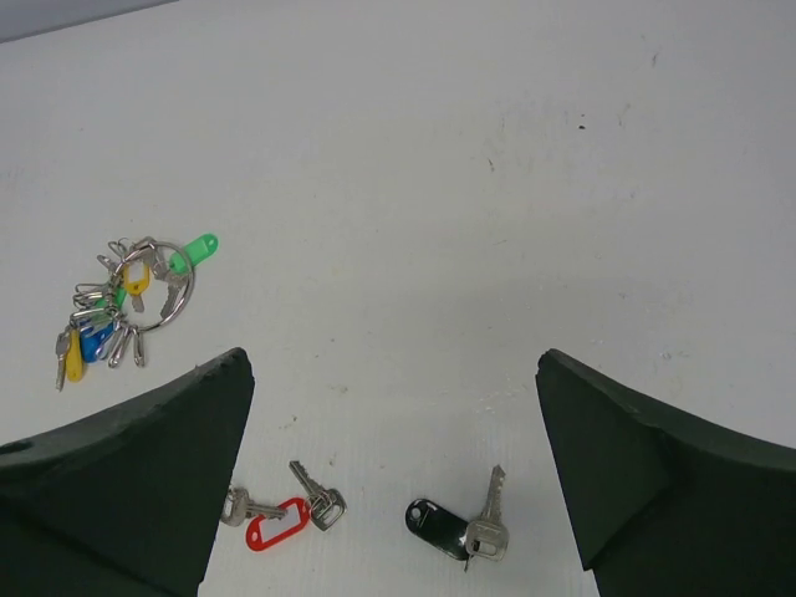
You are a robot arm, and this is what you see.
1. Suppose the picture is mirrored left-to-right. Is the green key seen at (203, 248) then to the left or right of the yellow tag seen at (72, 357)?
left
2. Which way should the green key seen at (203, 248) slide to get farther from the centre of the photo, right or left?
left
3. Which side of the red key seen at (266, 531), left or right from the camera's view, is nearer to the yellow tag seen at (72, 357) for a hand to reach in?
left
